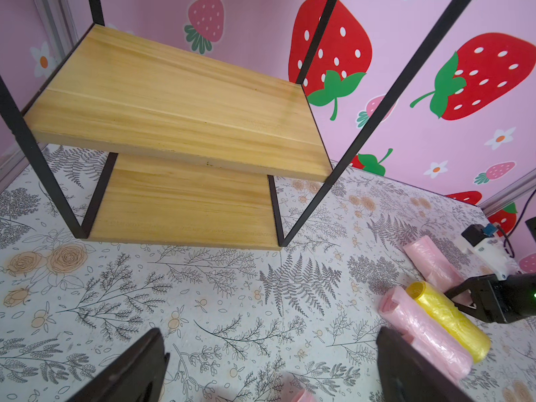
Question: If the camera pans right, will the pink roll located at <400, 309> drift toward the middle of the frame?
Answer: Yes.

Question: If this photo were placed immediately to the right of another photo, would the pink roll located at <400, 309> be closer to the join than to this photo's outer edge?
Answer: No.

